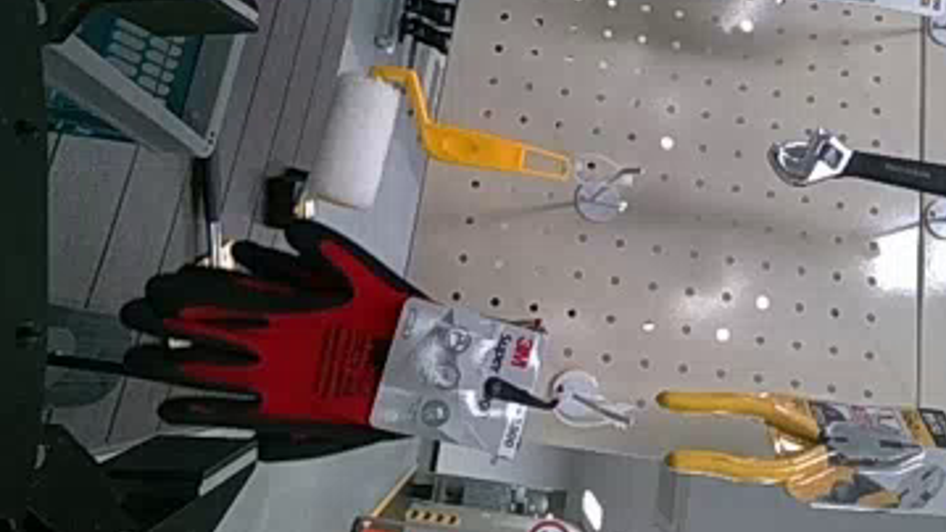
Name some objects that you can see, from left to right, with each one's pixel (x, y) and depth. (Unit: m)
- yellow paint roller: [349, 167]; 0.341 m
- metal pegboard hook: [591, 388]; 0.410 m
- metal pegboard hook: [602, 201]; 0.438 m
- yellow handled pliers: [815, 451]; 0.323 m

